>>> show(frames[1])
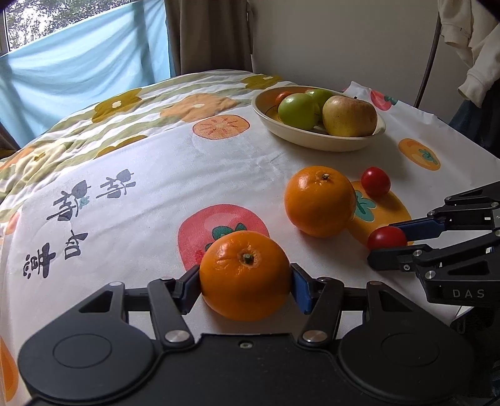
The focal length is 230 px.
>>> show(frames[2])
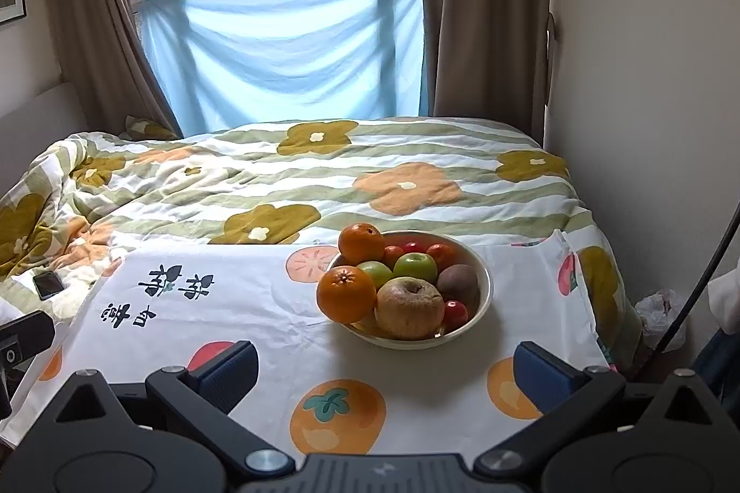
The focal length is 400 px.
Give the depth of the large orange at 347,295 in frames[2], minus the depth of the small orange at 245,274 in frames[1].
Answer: 0.282 m.
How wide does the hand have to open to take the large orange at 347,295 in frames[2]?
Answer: About 0.063 m.
